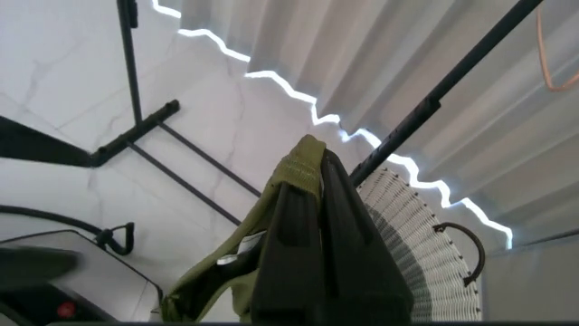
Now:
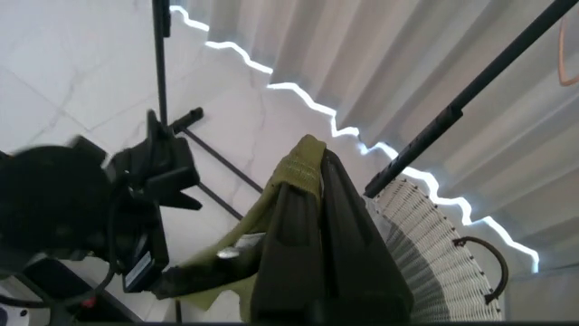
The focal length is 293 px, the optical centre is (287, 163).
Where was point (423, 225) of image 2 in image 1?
[405, 213]
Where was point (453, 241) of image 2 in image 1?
[433, 227]
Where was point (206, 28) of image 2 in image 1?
[178, 15]
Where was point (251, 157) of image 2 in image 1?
[232, 149]
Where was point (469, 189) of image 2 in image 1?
[447, 173]
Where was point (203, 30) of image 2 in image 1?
[174, 17]
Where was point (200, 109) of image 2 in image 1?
[176, 101]
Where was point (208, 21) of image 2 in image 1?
[180, 7]
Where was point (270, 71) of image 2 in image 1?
[248, 59]
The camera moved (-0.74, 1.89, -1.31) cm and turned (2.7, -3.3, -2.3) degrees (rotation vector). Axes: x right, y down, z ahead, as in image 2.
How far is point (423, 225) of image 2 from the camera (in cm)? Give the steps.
In image 1: (405, 213)
Lens distortion: small
Without the rotation = (405, 213) rotated by (-2.7, 3.3, 2.3) degrees = (424, 234)
Shift in y = 234 − 225 = 9 px, too small to triangulate
Estimated depth ≈ 79.1 cm
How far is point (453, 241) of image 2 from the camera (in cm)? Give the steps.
In image 1: (433, 227)
Lens distortion: small
Without the rotation = (433, 227) rotated by (-2.7, 3.3, 2.3) degrees = (454, 250)
Shift in y = 250 − 241 = 9 px, too small to triangulate
Estimated depth ≈ 71.6 cm
